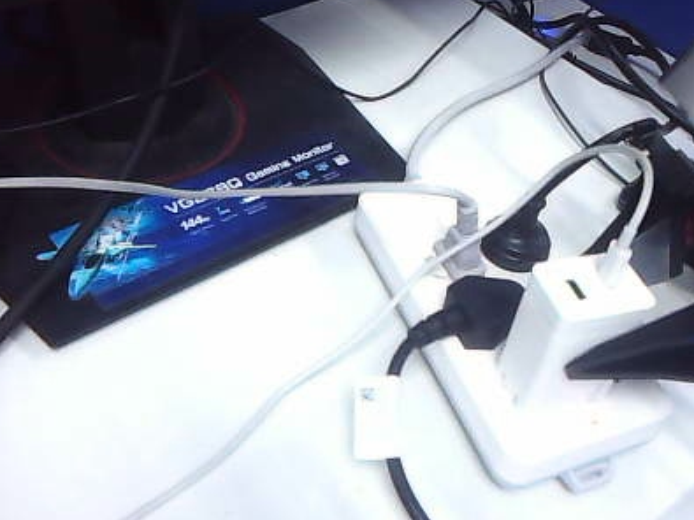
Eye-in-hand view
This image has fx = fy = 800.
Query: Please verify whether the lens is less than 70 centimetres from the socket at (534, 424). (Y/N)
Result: Y
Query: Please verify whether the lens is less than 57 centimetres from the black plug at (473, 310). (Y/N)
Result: Y
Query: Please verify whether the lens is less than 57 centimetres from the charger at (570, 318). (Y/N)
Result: Y
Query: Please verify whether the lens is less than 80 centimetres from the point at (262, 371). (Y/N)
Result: Y
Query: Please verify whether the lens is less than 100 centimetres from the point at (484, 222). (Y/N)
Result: Y
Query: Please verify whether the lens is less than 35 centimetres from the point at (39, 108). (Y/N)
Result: N
